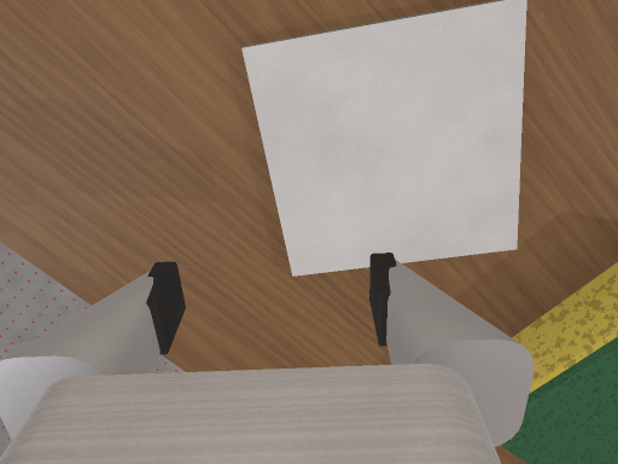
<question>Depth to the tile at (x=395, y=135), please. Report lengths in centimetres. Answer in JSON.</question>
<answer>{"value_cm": 17.8}</answer>
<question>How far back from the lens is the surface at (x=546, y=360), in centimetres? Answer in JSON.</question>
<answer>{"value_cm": 20.4}</answer>
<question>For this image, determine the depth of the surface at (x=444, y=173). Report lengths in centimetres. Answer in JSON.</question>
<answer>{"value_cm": 18.5}</answer>
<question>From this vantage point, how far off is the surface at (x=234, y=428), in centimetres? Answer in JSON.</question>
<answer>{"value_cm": 8.0}</answer>
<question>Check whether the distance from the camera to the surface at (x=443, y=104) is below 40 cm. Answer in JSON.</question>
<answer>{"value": true}</answer>
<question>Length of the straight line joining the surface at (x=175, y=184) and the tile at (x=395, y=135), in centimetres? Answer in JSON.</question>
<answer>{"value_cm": 9.4}</answer>
